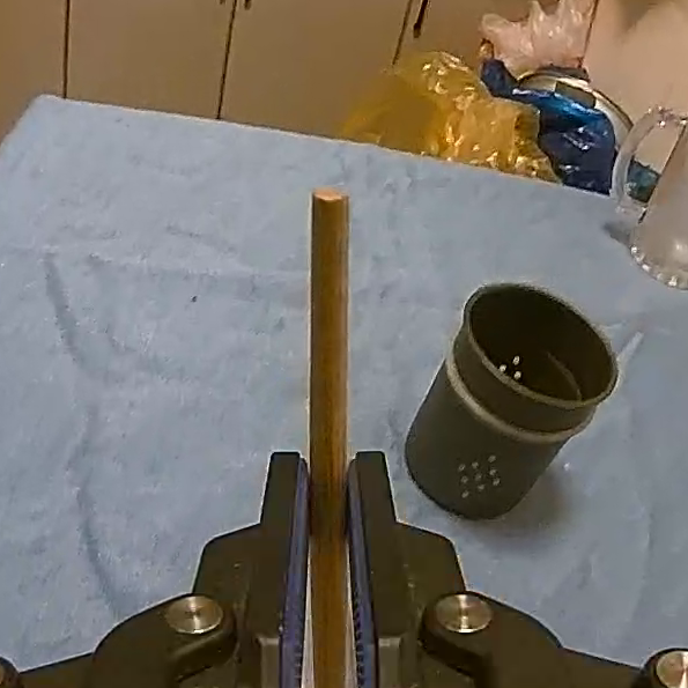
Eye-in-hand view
**Question:** Swinging the camera right or left would put the dark holder @ (459, 460) farther from the centre of view. Which is it?
**Answer:** Left

**Question:** If the camera had to face the blue cloth @ (74, 398) squarely, which way would it rotate, left or right?
**Answer:** Left

